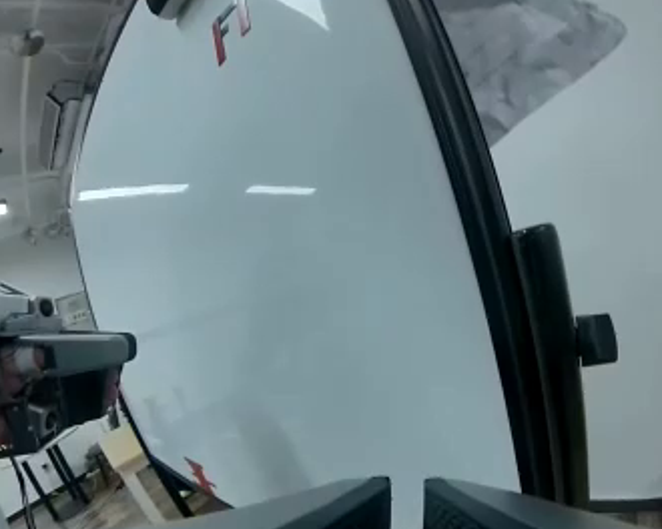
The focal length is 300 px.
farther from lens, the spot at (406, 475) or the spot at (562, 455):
spot at (406, 475)
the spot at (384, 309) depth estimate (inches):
7.2
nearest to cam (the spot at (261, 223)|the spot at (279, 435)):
spot at (261, 223)
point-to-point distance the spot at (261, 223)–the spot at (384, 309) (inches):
4.9
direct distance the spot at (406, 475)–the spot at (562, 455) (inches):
4.9
